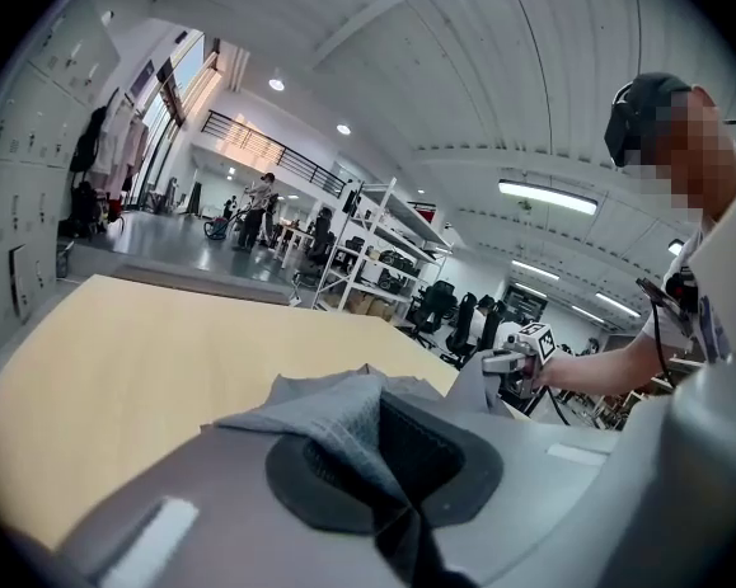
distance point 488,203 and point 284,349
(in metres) 3.99 meters.
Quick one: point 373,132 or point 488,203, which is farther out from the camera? Point 488,203.
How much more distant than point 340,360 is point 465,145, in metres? 1.52 meters.
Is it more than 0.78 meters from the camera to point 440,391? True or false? False.
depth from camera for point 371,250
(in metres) 2.26 meters.
